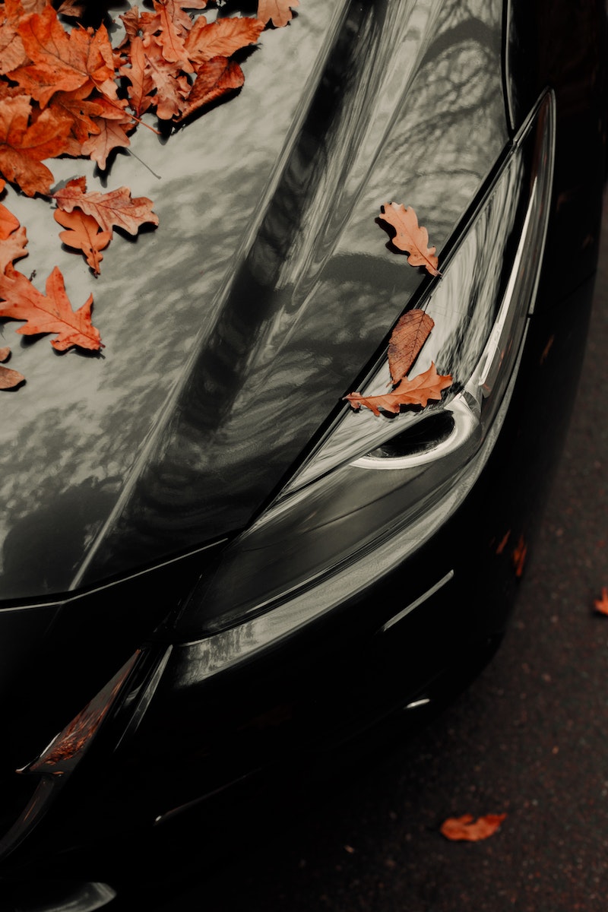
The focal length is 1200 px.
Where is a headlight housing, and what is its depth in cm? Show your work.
Location: (410, 446)
Endpoints: (274, 621), (552, 96)
Apparent size = √((552 − 274)² + (621 − 96)²) = 594 px
Real size ≈ 61.3 cm
Distance from the camera = focal length × real size / apparent size = 1200 × 61.3 / 594 = 123.8 cm
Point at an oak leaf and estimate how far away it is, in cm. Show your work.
Location: (405, 393)
Endpoints: (353, 407), (451, 379)
Apparent size = √((451 − 353)² + (407 − 379)²) = 102 px
Real size ≈ 10.6 cm
Distance from the camera = focal length × real size / apparent size = 1200 × 10.6 / 102 = 124.7 cm
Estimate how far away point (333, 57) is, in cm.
133.9
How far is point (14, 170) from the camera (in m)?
1.322
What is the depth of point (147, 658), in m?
1.196
